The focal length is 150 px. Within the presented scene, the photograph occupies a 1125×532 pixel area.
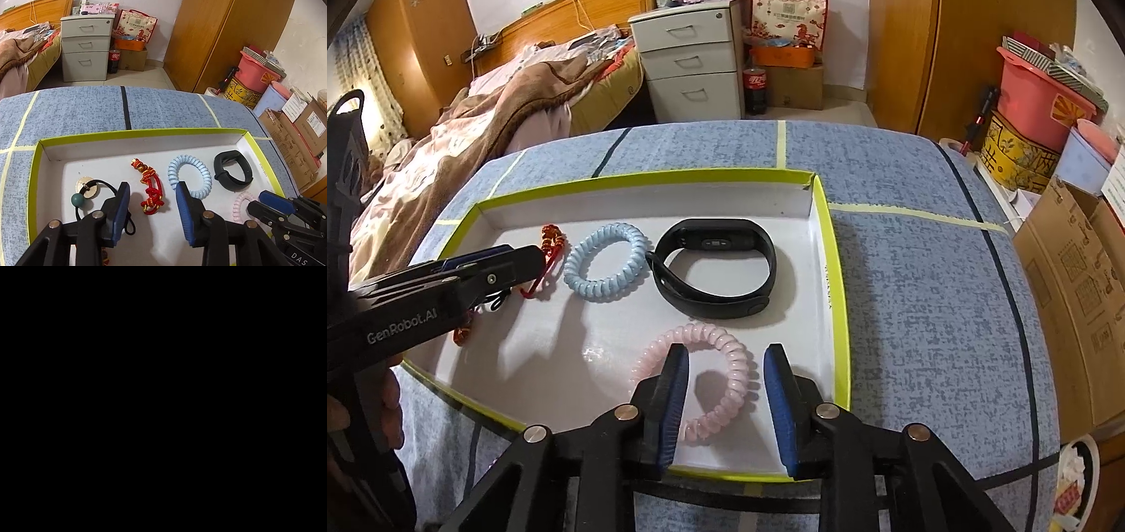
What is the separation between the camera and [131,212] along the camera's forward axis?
0.383ft

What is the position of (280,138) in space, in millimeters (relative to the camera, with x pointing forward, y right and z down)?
(520, 529, 9)

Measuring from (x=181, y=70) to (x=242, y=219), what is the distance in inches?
48.57

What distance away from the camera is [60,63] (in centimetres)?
91.4

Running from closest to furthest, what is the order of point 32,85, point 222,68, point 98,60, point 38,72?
point 32,85 → point 38,72 → point 222,68 → point 98,60

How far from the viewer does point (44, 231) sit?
43 millimetres

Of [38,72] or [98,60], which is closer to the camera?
[38,72]

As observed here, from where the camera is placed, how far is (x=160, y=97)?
0.248m

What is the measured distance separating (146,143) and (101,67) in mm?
1159

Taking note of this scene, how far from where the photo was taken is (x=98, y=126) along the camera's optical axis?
17.2cm

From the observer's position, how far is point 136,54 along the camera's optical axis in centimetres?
127.2

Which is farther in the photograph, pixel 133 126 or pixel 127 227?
pixel 133 126

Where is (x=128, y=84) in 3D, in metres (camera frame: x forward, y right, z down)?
(1.216, -0.293, -0.423)

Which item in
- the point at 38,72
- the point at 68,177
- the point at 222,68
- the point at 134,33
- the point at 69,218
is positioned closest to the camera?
the point at 69,218

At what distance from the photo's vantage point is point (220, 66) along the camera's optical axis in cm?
90.0

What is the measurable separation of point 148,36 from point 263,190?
4.832 feet

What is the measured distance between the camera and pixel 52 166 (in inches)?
4.67

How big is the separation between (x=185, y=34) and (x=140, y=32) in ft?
1.340

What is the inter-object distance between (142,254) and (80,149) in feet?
0.369

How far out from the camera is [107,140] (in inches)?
5.34

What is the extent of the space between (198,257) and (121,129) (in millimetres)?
168

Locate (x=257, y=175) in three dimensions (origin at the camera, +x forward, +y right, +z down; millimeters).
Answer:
(191, 148, 61)

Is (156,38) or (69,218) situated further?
(156,38)
